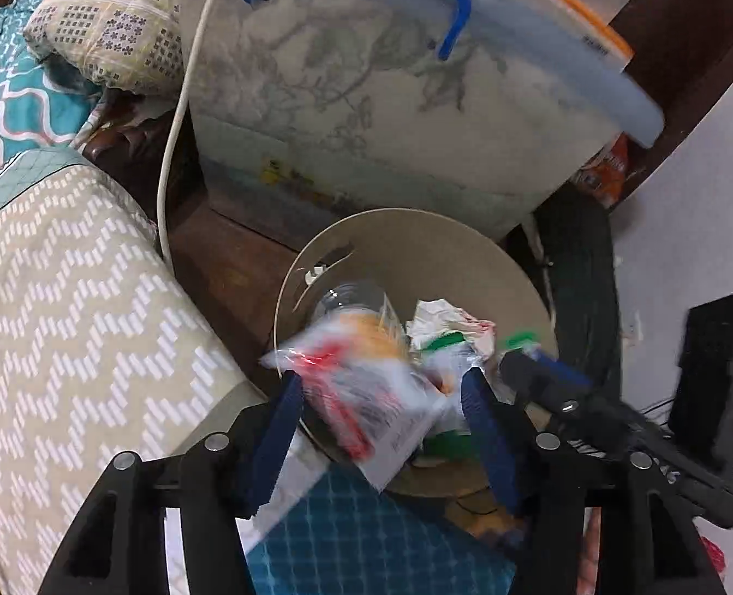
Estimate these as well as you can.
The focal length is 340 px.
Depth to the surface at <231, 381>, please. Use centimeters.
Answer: 15.6 centimetres
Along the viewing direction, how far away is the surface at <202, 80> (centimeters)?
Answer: 24.5 centimetres
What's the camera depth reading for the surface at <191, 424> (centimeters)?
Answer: 14.1 centimetres
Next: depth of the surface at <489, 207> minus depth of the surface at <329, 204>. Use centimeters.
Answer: -5.7 centimetres
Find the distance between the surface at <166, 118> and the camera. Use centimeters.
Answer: 33.9 centimetres
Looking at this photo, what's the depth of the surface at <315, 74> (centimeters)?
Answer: 21.1 centimetres
